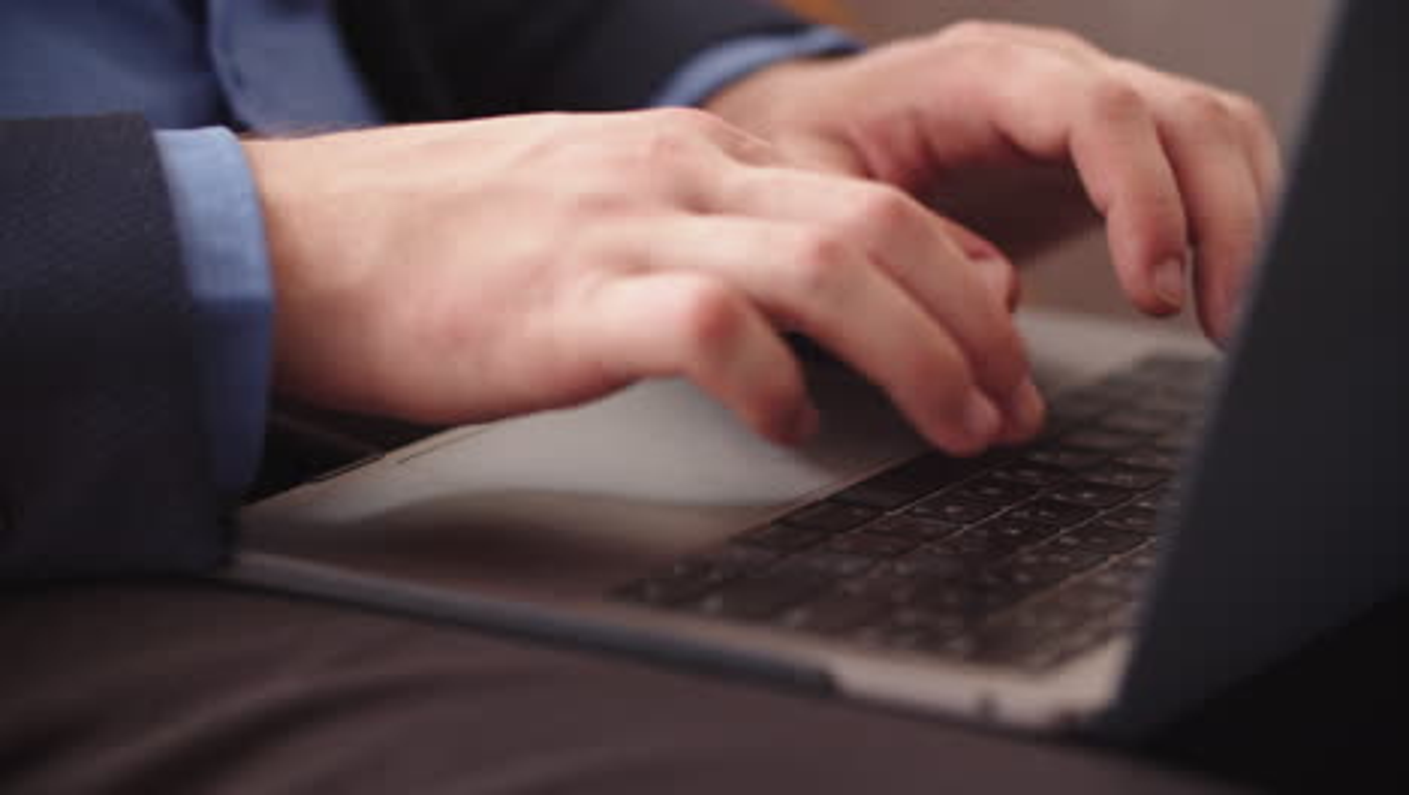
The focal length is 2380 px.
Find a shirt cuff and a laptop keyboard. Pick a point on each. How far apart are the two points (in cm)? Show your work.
Shirt cuff: at (224, 293), depth ≈ 52.9 cm
Laptop keyboard: at (970, 537), depth ≈ 52.6 cm
Difference across the image ≈ 17.4 cm
Depth difference = 52.9 − 52.6 = 0.3 cm
Straight-line distance = √(difference across the image² + depth difference²) = √(17.4² + 0.3²) = 17.4 cm
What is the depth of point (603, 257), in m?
0.52
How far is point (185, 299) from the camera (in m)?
0.52
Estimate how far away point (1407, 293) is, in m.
0.43
